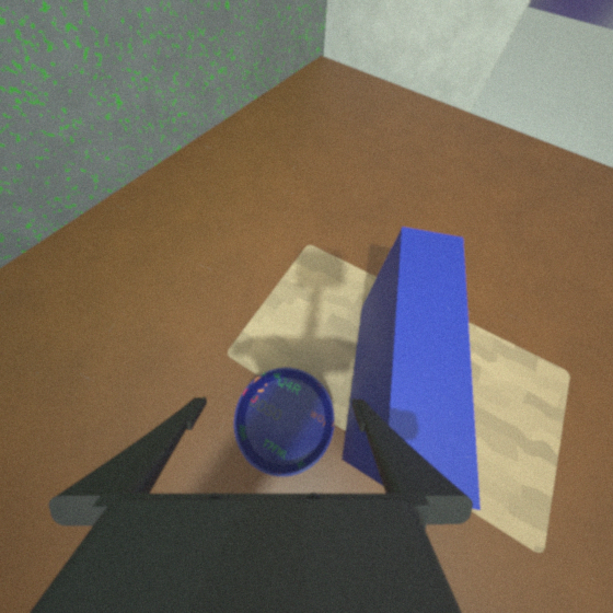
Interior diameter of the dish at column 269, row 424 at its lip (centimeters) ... 10.7
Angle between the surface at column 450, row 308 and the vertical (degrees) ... 90
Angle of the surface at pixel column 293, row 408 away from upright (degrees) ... 90
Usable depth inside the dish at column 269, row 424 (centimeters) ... 2.2
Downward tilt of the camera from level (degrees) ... 64
